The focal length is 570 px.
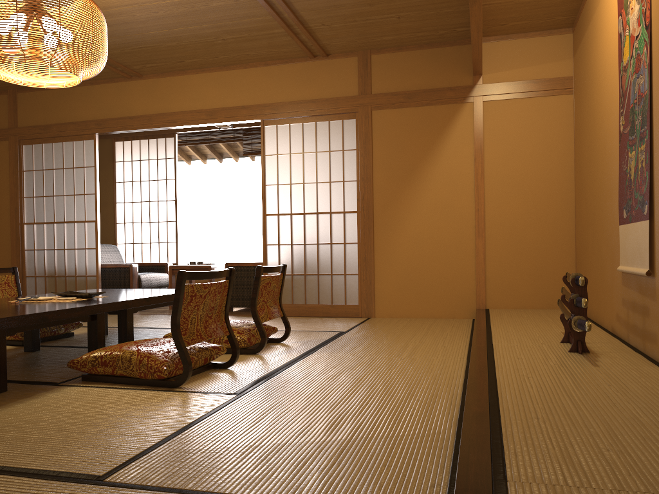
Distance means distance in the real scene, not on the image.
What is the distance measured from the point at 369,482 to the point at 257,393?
42.9 inches

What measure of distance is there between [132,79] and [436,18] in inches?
127

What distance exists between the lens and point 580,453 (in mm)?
1458

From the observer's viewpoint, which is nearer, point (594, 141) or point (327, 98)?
point (594, 141)

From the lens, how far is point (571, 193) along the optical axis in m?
4.89

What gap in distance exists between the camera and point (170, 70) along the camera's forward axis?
5806mm

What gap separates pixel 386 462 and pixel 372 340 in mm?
2290

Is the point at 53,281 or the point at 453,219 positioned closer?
the point at 453,219

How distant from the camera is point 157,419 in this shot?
7.04 ft

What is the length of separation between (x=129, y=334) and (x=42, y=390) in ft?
2.99

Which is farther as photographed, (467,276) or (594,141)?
(467,276)

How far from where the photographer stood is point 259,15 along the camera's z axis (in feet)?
14.8

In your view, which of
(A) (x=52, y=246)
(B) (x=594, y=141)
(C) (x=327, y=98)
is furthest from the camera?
(A) (x=52, y=246)

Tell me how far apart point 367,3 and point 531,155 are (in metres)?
1.91

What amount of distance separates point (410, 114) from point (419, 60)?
1.60 feet

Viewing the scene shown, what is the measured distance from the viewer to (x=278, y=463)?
5.49ft

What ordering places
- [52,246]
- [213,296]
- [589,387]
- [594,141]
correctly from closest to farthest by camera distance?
1. [589,387]
2. [213,296]
3. [594,141]
4. [52,246]

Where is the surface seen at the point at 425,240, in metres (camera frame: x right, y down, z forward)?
(0.87, -0.16, 5.21)

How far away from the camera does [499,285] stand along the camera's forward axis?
5053 millimetres

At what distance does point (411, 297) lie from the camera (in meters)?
5.25

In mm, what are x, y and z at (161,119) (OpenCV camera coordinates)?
(-1735, -1428, 5882)

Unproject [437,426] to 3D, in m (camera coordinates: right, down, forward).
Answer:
(0.38, 0.59, 2.00)

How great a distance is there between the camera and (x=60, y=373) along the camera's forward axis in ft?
9.93
